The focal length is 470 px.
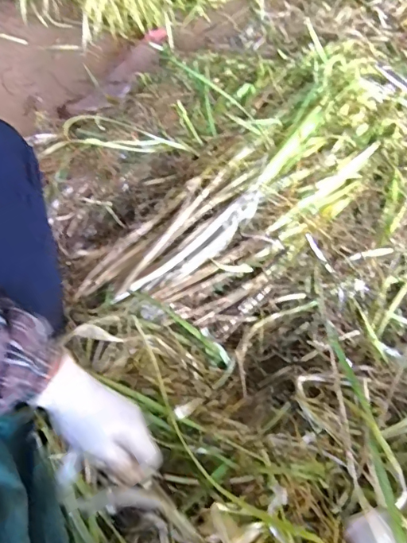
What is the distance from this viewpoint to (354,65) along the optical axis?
2.895 feet

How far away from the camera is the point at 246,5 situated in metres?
1.043

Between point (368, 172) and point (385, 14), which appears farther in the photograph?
point (385, 14)

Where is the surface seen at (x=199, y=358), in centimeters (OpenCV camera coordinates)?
(-0.6, 11.9, 65.1)

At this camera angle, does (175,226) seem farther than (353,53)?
No

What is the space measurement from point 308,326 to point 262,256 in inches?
5.03

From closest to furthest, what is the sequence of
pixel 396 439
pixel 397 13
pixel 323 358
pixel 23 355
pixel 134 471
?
1. pixel 23 355
2. pixel 134 471
3. pixel 396 439
4. pixel 323 358
5. pixel 397 13

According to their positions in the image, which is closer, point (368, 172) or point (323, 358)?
point (323, 358)

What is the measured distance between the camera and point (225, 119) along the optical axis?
0.775 meters

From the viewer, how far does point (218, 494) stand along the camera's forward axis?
0.487 metres

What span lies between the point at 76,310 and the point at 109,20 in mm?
622

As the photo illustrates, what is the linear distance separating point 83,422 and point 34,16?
0.906 m

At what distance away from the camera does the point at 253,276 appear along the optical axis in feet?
2.301

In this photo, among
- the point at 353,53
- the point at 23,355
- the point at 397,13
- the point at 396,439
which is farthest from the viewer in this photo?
the point at 397,13

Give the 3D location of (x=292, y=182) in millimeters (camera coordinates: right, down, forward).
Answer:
(136, -136, 716)

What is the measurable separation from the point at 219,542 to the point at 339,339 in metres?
0.340

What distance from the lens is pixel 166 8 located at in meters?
0.962

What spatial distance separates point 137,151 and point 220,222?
0.204 meters

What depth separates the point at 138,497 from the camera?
417mm

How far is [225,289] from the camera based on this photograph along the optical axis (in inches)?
27.75

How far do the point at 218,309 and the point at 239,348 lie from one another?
63 millimetres

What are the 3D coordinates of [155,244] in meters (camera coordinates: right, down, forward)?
(-0.068, -0.038, 0.659)

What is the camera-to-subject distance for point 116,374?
57.2cm
